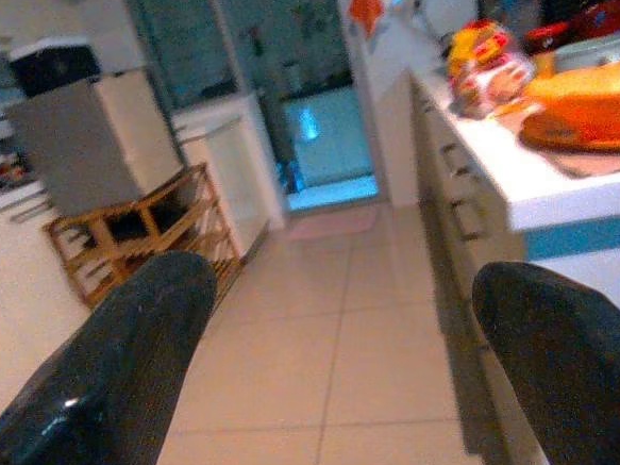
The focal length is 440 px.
nearest to cam (point (470, 152)|point (577, 1)) = Point (470, 152)
depth at point (513, 334) = 8.9 cm
viewer distance to point (122, 339) = 6.5 cm
sensor-to-point (424, 86) distance = 119.4 cm
